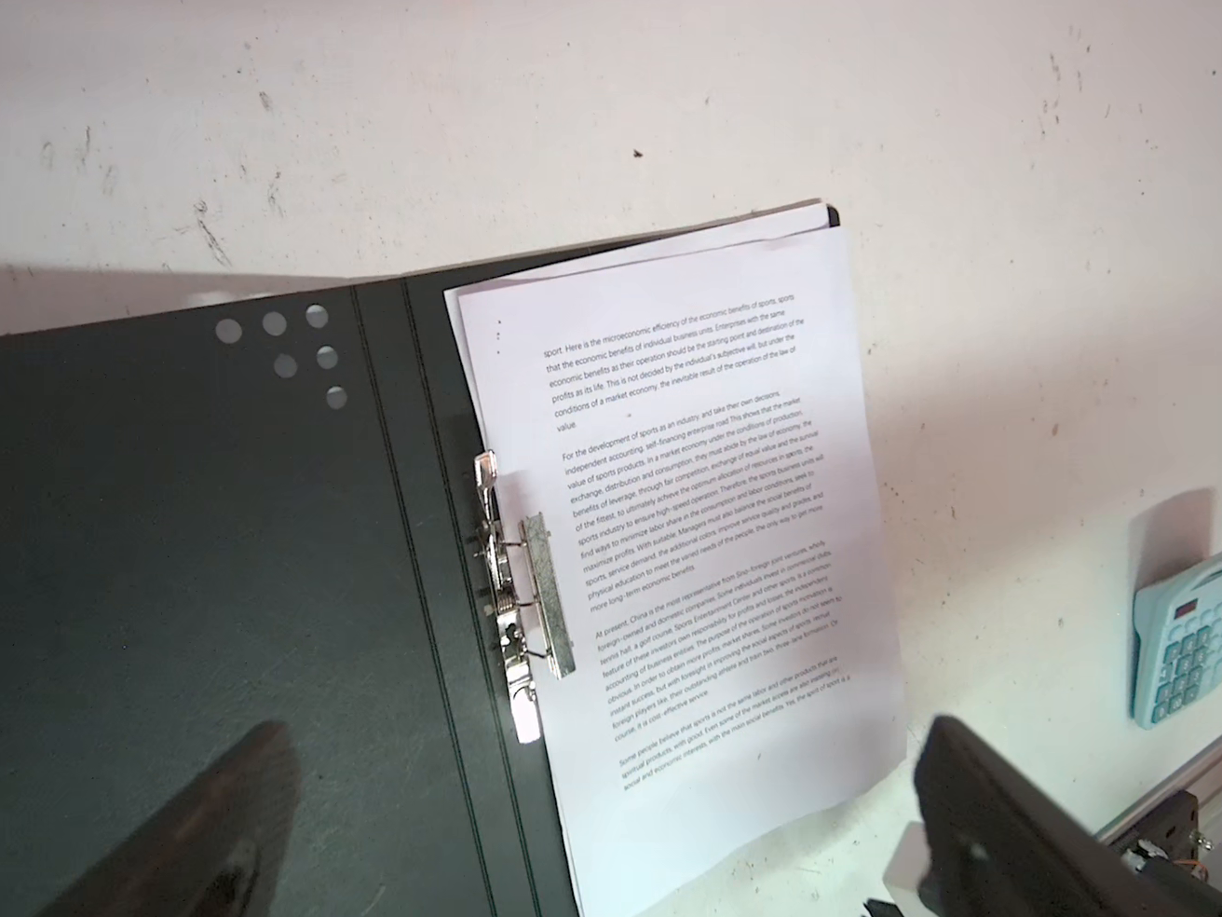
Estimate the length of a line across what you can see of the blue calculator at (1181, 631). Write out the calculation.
Real size ≈ 14.2 cm
Endpoints: (1143, 726), (1211, 557)
Size in pixels = √((1211 - 1143)² + (726 - 557)²) = 182 px
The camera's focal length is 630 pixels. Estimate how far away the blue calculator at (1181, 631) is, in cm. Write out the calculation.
Distance = focal length · real size / size in pixels = 630 · 14.2 / 182 = 49.2 cm
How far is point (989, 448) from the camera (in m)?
0.41
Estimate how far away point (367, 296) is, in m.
0.25
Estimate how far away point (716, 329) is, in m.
0.32
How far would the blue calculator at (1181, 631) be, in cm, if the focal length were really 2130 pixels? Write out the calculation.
Distance = focal length · real size / size in pixels = 2130 · 14.2 / 182 = 166.2 cm
